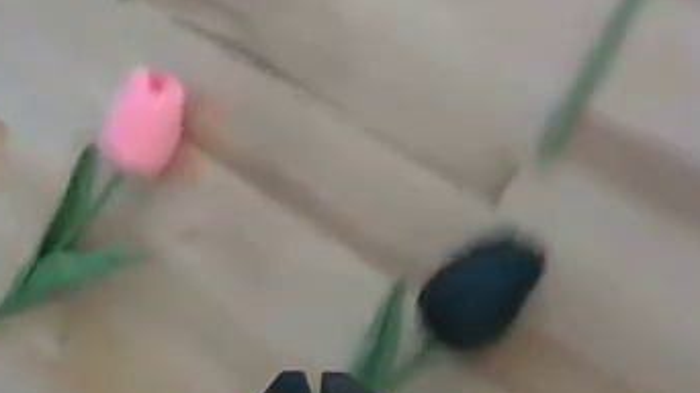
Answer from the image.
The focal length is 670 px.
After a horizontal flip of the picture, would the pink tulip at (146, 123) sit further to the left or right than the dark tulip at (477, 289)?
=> right
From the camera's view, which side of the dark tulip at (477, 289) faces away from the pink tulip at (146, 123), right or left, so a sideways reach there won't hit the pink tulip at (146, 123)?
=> right
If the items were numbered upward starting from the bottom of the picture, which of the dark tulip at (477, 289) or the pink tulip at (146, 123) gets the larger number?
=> the pink tulip
